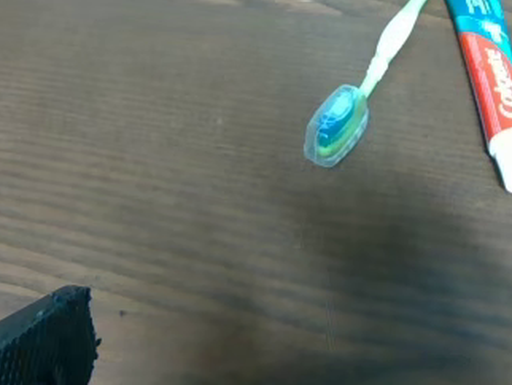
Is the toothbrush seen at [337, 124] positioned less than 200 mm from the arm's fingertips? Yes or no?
yes
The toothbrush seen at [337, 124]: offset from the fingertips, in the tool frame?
4 mm to the right / 29 mm down / 140 mm forward
